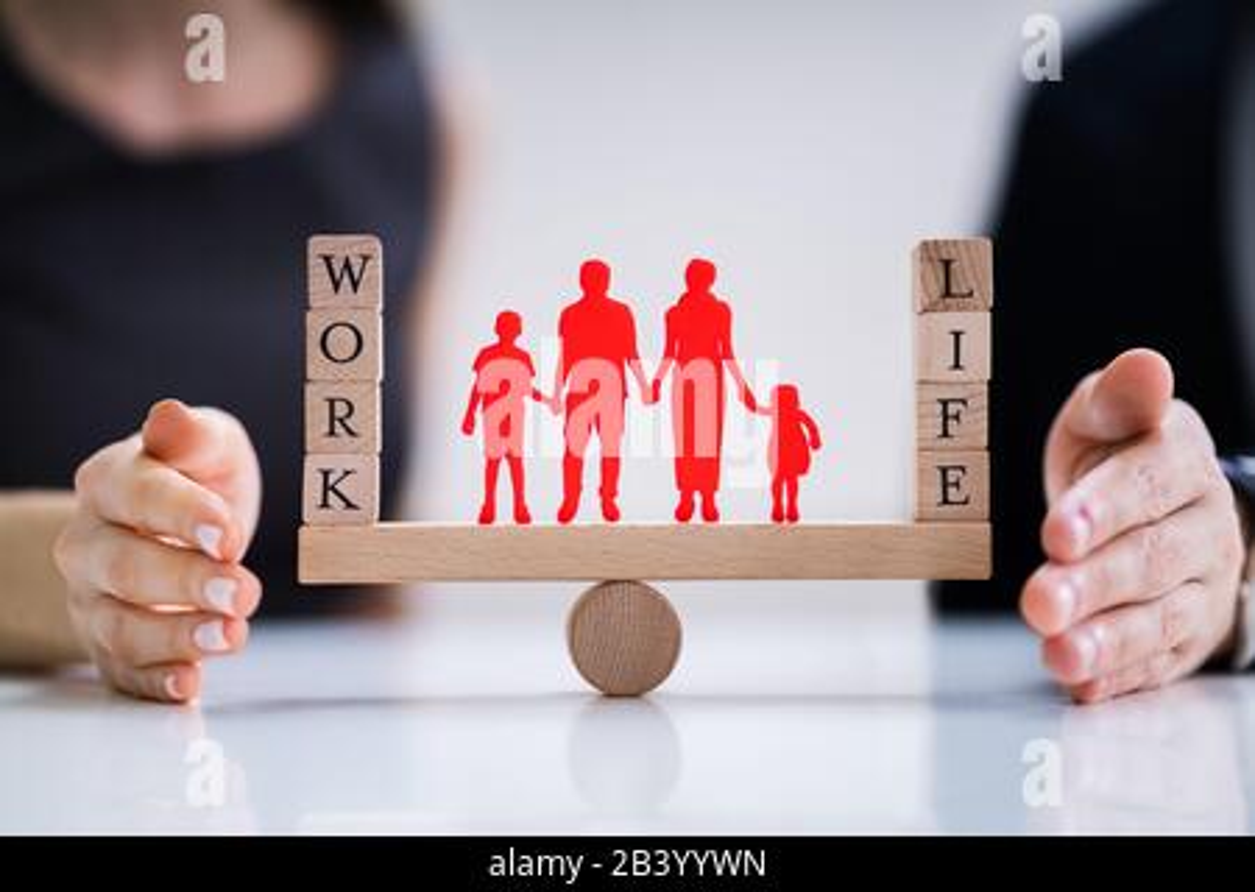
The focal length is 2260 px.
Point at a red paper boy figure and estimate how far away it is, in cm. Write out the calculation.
Position in the image: (503, 413)
Endpoints: (489, 522), (506, 310)
Apparent span = √((506 - 489)² + (522 - 310)²) = 213 px
Actual span ≈ 7.4 cm
Depth = focal length · actual span / apparent span = 2260 · 7.4 / 213 = 78.5 cm
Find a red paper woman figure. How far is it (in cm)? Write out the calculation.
Position in the image: (698, 388)
Endpoints: (701, 260), (704, 519)
Apparent span = √((704 - 701)² + (519 - 260)²) = 259 px
Actual span ≈ 9.1 cm
Depth = focal length · actual span / apparent span = 2260 · 9.1 / 259 = 79.4 cm
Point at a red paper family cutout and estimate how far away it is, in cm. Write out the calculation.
Position in the image: (606, 400)
Endpoints: (472, 386), (812, 419)
Apparent span = √((812 - 472)² + (419 - 386)²) = 342 px
Actual span ≈ 11.9 cm
Depth = focal length · actual span / apparent span = 2260 · 11.9 / 342 = 78.6 cm
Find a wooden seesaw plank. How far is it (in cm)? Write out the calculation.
Position in the image: (645, 556)
Endpoints: (299, 556), (985, 550)
Apparent span = √((985 - 299)² + (556 - 550)²) = 686 px
Actual span ≈ 23.8 cm
Depth = focal length · actual span / apparent span = 2260 · 23.8 / 686 = 78.4 cm
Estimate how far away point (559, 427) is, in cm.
79.1
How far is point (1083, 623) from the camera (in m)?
0.742
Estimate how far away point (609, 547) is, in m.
0.780
